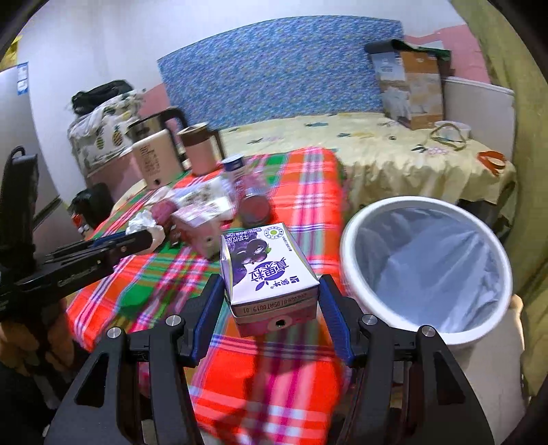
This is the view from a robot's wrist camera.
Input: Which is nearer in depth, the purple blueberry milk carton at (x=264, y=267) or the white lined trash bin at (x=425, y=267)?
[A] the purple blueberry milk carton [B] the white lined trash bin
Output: [A] the purple blueberry milk carton
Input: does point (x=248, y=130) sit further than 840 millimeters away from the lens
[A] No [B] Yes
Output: [B] Yes
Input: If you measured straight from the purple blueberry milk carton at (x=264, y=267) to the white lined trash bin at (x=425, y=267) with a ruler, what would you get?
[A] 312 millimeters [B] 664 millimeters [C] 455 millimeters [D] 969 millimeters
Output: [A] 312 millimeters
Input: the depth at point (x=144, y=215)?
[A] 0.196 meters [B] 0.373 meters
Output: [A] 0.196 meters
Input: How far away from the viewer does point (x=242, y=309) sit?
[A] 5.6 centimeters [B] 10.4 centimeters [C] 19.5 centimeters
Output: [B] 10.4 centimeters
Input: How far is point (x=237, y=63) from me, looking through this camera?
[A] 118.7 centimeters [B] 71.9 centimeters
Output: [A] 118.7 centimeters
